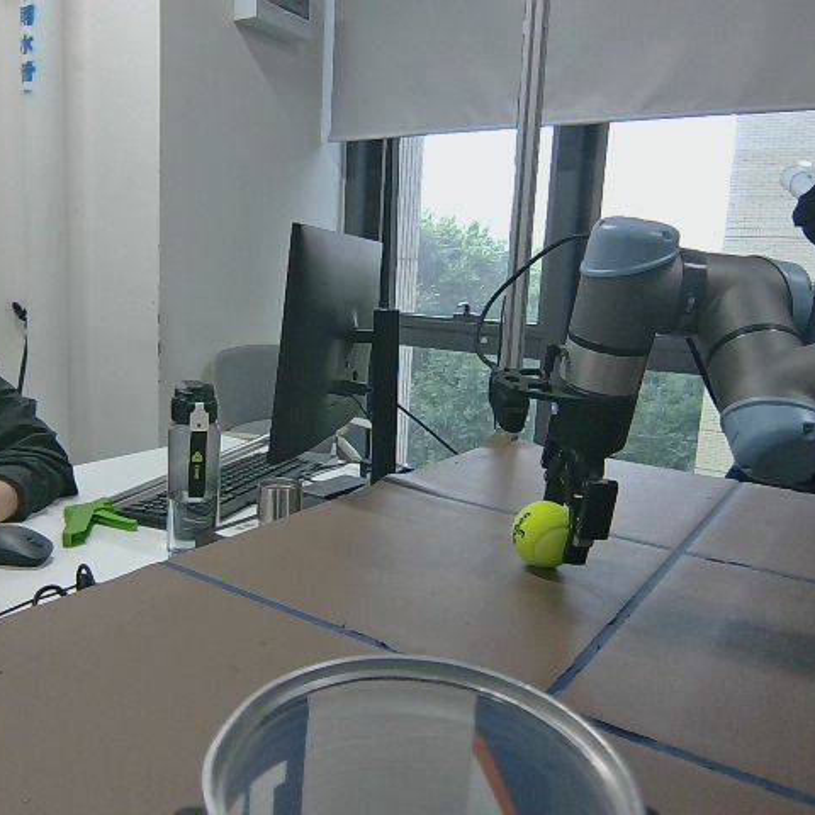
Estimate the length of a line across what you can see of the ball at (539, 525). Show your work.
Physical span ≈ 6.4 cm
Endpoints: (539, 501), (539, 566)
Span in pixels = 566 − 501 = 65 px
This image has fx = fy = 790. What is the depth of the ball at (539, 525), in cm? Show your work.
Distance from the camera = focal length × physical span / span in pixels = 790 × 6.4 / 65 = 77.8 cm
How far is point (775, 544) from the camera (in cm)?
92.2
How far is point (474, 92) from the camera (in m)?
2.60
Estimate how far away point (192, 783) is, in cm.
45.3
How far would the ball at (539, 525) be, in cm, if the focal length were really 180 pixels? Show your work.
Distance from the camera = focal length × physical span / span in pixels = 180 × 6.4 / 65 = 17.7 cm
